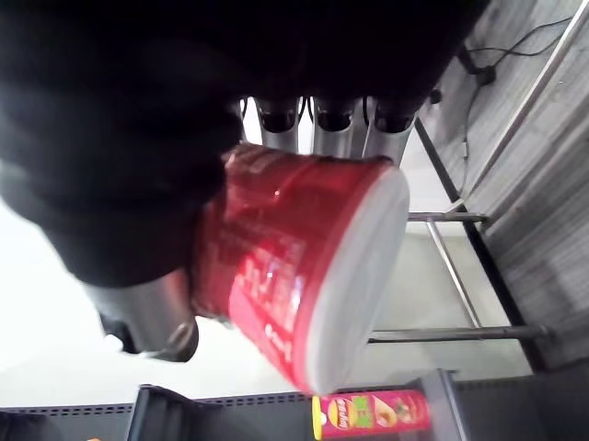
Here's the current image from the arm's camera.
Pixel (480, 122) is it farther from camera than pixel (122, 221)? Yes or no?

Yes

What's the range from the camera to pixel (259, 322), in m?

0.070 m

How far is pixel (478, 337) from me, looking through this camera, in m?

0.799 m

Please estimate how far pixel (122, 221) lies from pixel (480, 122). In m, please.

1.231 m

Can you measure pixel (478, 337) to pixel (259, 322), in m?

0.960 m

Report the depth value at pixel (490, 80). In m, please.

0.938 m

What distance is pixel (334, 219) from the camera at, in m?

0.063 m

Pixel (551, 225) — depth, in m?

0.741 m

